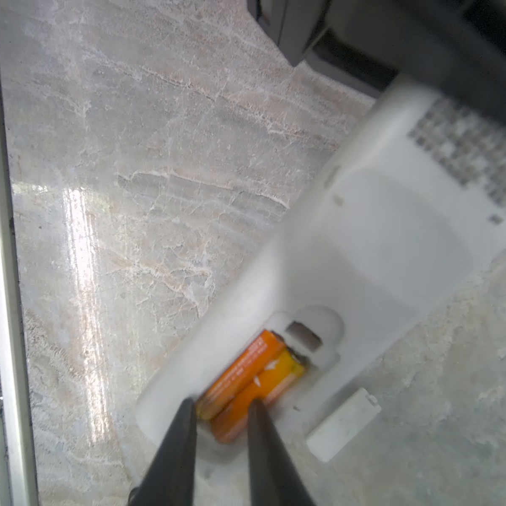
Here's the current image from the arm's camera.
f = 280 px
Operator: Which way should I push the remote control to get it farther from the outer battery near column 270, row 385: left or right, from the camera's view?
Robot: right
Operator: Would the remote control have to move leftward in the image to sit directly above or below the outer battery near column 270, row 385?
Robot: yes
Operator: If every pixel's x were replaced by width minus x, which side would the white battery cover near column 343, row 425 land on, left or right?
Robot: left
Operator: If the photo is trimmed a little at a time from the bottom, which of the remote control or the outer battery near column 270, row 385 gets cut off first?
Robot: the outer battery
